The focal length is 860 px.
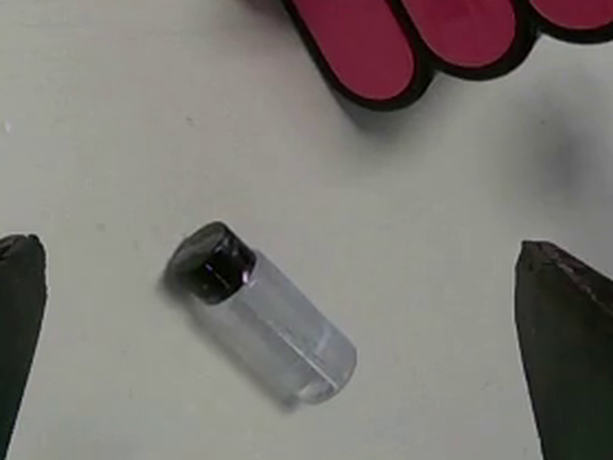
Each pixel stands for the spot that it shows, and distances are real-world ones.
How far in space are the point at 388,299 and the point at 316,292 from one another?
55mm

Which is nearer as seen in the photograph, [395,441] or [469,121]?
[395,441]

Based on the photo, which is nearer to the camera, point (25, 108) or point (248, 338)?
point (25, 108)

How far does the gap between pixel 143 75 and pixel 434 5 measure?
139mm

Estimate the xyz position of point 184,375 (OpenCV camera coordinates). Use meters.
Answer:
(-0.050, 0.060, 0.363)

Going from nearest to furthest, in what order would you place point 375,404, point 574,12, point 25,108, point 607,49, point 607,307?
point 607,307 → point 25,108 → point 574,12 → point 375,404 → point 607,49

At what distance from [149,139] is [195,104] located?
33 millimetres

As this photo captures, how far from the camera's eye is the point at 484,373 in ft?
1.70

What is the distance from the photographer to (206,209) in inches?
15.19

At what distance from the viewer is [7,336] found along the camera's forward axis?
13.6cm

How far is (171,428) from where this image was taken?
35.5cm

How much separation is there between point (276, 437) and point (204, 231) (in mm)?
102

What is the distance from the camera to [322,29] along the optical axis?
43.8cm

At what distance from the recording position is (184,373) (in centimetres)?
36.3

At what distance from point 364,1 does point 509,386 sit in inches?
10.07

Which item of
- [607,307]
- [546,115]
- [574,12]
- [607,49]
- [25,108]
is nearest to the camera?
[607,307]

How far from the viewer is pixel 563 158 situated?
634 mm

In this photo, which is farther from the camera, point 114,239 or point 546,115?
point 546,115

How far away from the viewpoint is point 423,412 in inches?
18.48

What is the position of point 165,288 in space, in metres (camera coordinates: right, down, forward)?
(-0.059, 0.024, 0.363)

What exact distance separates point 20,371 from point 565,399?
0.283 ft

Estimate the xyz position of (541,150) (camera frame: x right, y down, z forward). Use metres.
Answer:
(0.169, -0.058, 0.614)

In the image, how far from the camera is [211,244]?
0.35m
